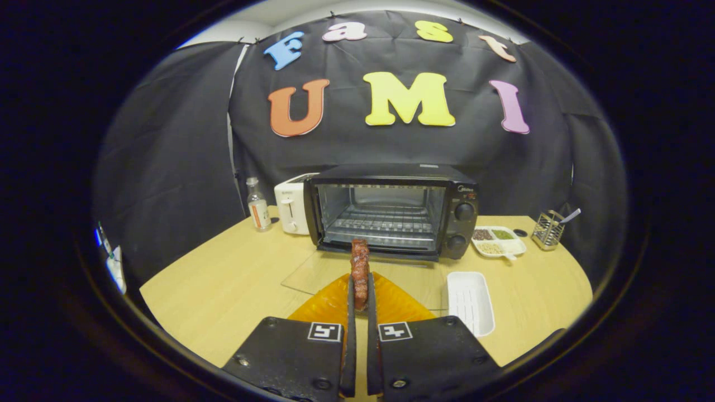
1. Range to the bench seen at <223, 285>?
25.7 centimeters
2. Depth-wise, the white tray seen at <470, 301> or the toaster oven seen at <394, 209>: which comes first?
the white tray
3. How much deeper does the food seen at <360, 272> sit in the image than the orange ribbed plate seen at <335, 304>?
3.4 centimeters
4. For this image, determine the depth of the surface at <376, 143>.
66.4 centimeters
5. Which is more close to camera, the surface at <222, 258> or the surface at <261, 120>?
the surface at <222, 258>
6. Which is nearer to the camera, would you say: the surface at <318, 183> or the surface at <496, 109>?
the surface at <318, 183>
